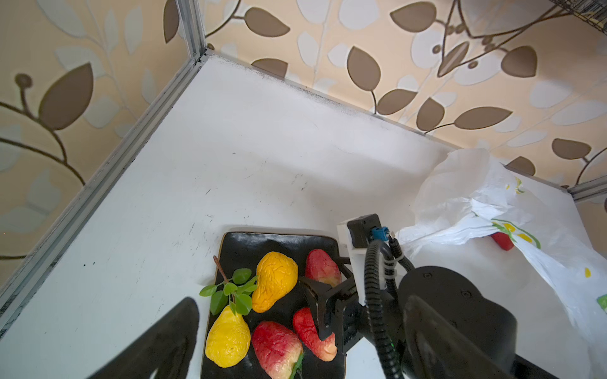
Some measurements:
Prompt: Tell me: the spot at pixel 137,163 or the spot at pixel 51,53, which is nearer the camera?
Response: The spot at pixel 51,53.

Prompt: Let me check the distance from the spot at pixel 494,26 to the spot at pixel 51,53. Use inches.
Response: About 28.6 inches.

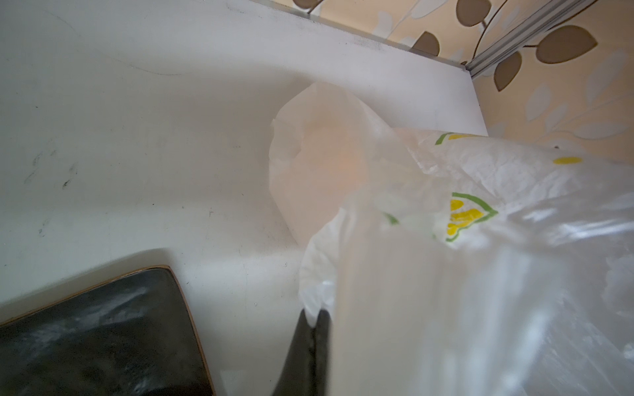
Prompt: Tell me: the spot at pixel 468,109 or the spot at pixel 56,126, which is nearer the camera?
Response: The spot at pixel 56,126.

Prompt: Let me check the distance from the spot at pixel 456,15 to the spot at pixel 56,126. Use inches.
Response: About 27.0 inches.

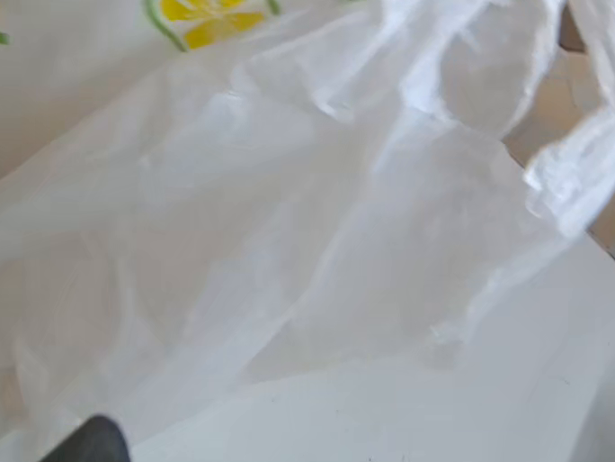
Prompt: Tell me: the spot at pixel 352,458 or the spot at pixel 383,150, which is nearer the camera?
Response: The spot at pixel 383,150.

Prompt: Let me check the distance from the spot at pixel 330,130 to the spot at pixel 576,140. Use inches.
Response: About 3.4 inches.

